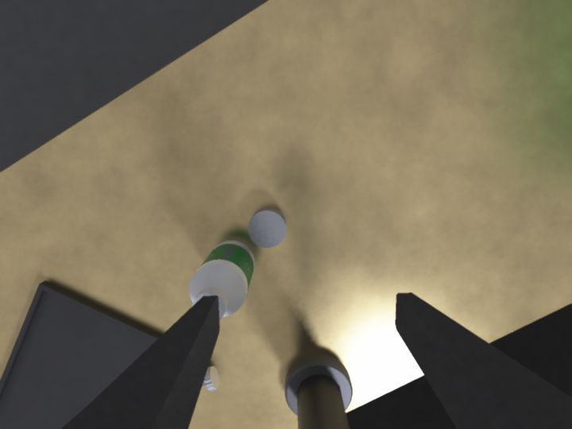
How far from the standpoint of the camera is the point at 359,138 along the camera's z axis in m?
0.401

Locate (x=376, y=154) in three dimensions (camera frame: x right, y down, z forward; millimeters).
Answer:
(108, -72, 404)

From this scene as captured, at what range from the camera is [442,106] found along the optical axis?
39.3 centimetres

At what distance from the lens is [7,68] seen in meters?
1.229

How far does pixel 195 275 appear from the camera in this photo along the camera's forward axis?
0.338 metres

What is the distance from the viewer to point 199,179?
1.350 ft

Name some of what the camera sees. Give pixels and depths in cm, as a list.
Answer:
- tray (65,358): 45.5 cm
- cylinder (267,227): 39.9 cm
- bolt (211,379): 43.4 cm
- bottle (224,276): 32.9 cm

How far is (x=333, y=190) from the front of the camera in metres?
0.412

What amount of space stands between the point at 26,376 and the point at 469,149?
2.121 ft

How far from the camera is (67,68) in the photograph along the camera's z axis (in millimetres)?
1227

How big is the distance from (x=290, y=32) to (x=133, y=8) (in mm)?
1102

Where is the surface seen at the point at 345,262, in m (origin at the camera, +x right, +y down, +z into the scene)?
(0.076, 0.061, 0.429)

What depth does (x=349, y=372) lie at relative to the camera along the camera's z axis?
0.458m

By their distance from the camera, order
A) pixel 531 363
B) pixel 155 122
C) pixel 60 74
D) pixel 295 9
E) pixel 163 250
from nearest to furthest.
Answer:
pixel 295 9
pixel 155 122
pixel 163 250
pixel 531 363
pixel 60 74

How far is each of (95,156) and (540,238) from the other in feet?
1.824

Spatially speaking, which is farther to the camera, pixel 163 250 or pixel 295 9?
pixel 163 250

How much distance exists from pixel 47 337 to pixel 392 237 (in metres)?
0.471

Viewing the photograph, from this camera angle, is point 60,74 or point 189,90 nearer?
point 189,90
